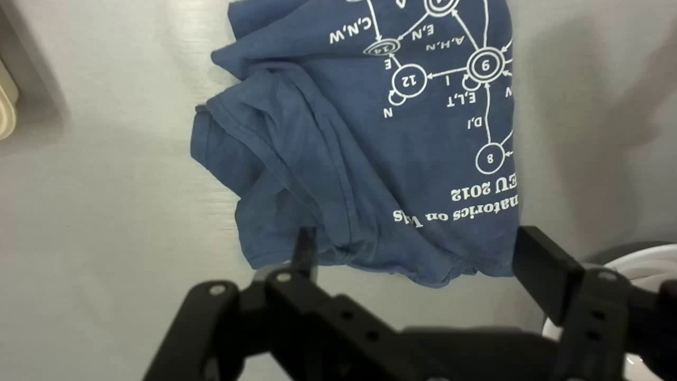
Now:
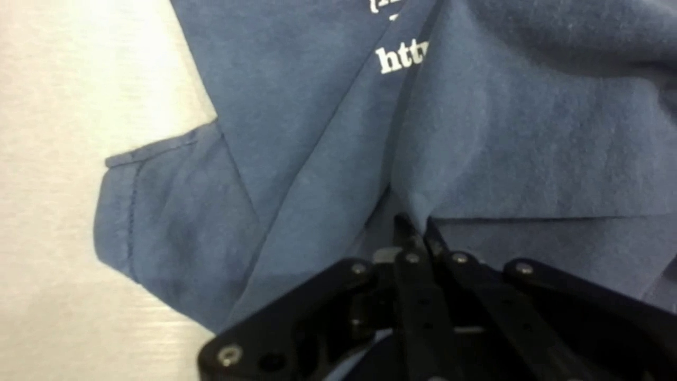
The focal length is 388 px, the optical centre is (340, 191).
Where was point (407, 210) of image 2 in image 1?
moved
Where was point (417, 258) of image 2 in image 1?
on the gripper
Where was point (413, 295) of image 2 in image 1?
on the gripper
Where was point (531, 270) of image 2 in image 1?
on the gripper
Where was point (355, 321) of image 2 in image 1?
on the gripper
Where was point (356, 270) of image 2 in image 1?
on the gripper
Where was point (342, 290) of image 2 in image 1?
on the gripper
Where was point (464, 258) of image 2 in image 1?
on the gripper
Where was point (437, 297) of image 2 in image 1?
on the gripper
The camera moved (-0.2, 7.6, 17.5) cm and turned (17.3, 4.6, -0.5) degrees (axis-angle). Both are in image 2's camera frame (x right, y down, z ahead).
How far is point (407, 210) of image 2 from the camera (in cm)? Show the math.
Same point in image 1: it moved, so can't triangulate
Estimated depth: about 15.4 cm
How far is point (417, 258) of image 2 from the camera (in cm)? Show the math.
Same point in image 1: it moves with the camera, so can't triangulate
Estimated depth: about 12.7 cm
